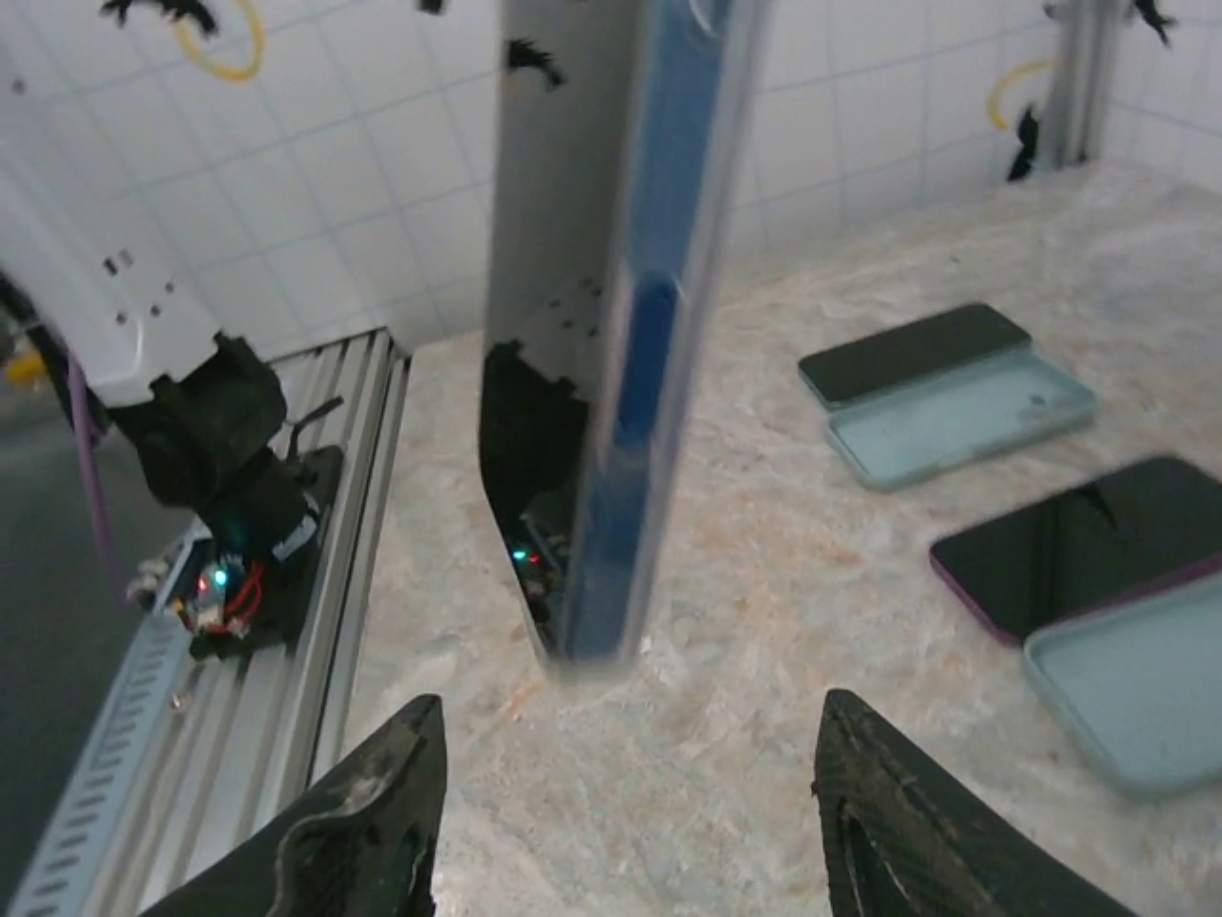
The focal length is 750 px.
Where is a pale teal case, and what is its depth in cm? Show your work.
Location: (1003, 402)
Opposite edges: (844, 457), (1072, 378)
Size in the image = √((1072 − 844)² + (457 − 378)²) = 241 px
True size ≈ 15.2 cm
Depth = focal length × true size / size in the image = 750 × 15.2 / 241 = 47.3 cm
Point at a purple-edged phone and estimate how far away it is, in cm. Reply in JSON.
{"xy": [1131, 533], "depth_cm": 36.0}
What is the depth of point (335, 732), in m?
0.391
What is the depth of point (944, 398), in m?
0.478
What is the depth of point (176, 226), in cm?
69.0
